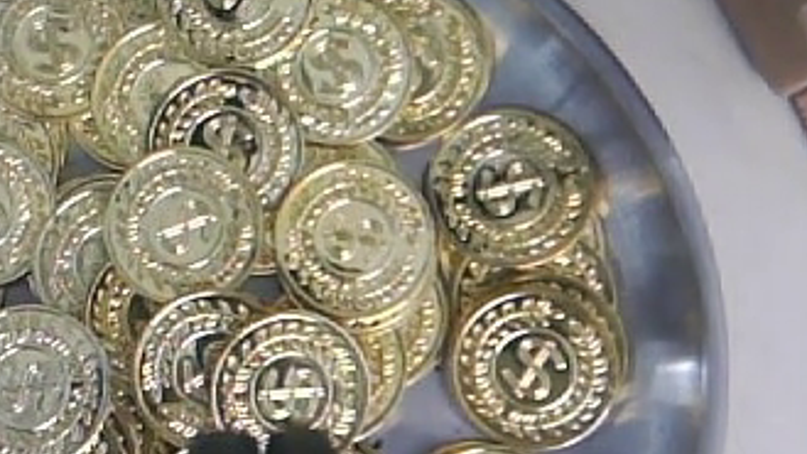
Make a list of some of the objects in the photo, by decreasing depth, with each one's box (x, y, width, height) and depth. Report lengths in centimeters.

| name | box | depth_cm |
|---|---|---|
| gold coin | [147, 71, 155, 140] | 26.0 |
| gold coin | [32, 174, 86, 143] | 25.8 |
| gold coin | [427, 108, 169, 159] | 25.7 |
| gold coin | [105, 147, 157, 155] | 25.7 |
| gold coin | [275, 162, 159, 164] | 25.6 |
| gold coin | [446, 280, 177, 169] | 25.2 |
| gold coin | [132, 292, 128, 155] | 25.2 |
| gold coin | [211, 312, 159, 135] | 25.0 |

